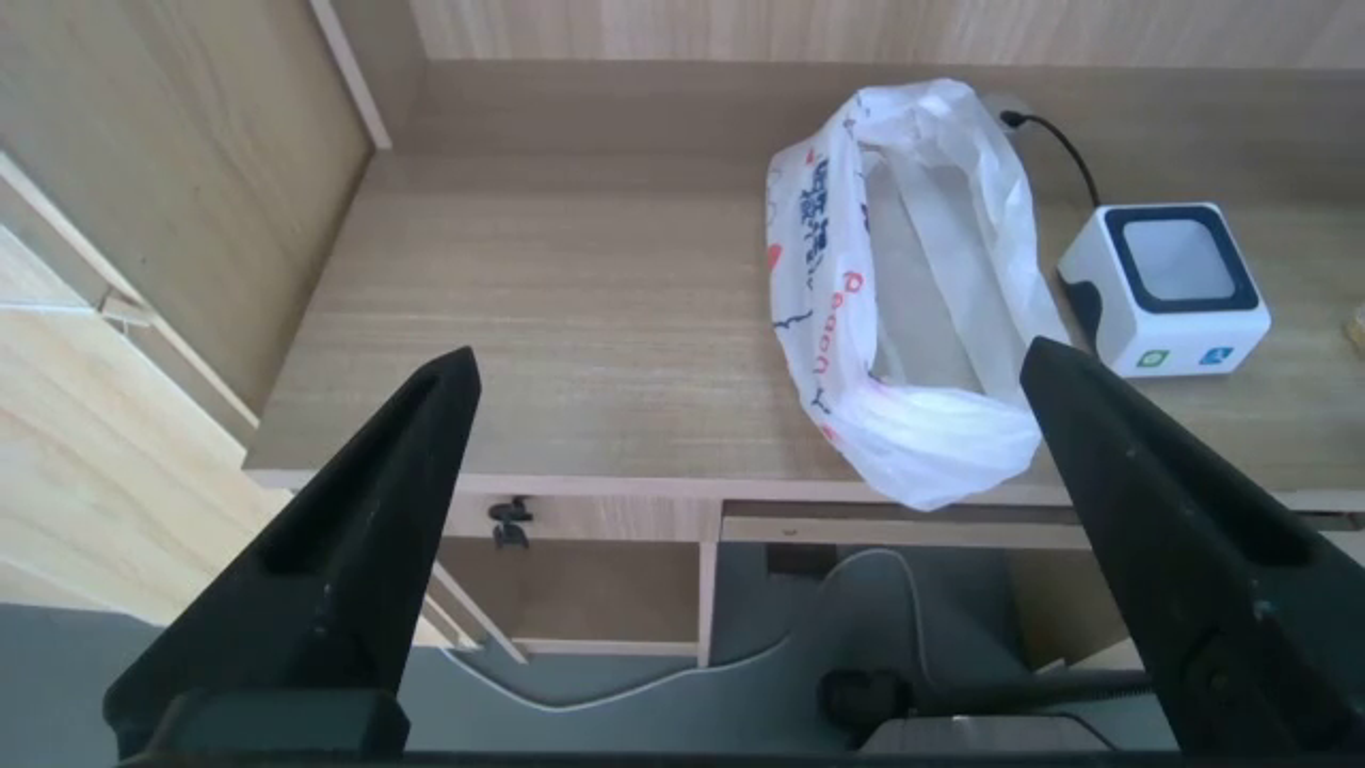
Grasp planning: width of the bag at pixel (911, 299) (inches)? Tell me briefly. Maybe 7.2 inches.
